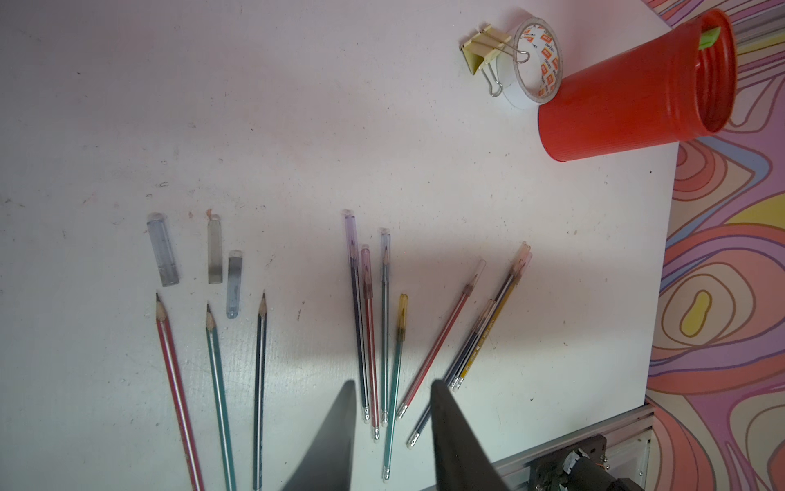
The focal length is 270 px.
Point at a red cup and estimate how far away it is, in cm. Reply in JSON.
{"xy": [636, 93], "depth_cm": 28.1}
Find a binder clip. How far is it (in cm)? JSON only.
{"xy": [480, 50], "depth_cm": 30.4}
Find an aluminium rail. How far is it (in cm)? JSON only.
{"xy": [573, 433], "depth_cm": 47.7}
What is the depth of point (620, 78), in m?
0.29
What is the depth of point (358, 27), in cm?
26.2
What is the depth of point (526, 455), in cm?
42.2
